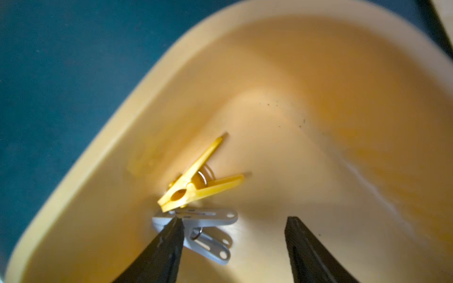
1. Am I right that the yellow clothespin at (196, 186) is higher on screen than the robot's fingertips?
Yes.
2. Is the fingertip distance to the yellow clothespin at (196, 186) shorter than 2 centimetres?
No.
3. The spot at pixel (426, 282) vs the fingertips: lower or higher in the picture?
Lower.
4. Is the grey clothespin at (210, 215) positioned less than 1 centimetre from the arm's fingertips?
No.
